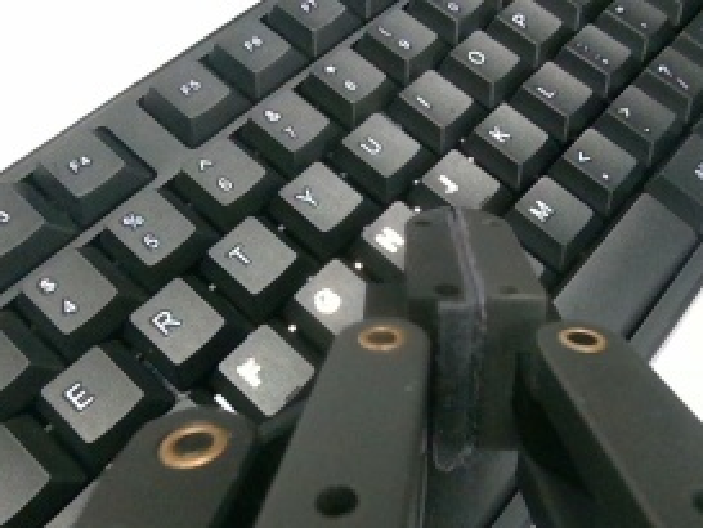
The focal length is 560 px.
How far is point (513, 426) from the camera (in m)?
0.085
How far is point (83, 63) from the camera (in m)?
0.153
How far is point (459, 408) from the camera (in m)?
0.085
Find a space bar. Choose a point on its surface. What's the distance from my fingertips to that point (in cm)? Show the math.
Where the fingertips would meet: pixel (437, 284), depth: about 10.8 cm
Space bar: pixel (611, 292), depth: about 11.7 cm
Forward = object depth - fingertip depth = 11.7 - 10.8 = 0.9 cm
Right of the fingertips: about 3.7 cm
Down from the fingertips: about 0.1 cm
Total distance = sqrt(forward^2 + right^2 + down^2) = sqrt(0.9^2 + 3.7^2 + 0.1^2) = 3.8 cm
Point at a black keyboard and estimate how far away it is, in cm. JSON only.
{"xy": [155, 264], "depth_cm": 10.8}
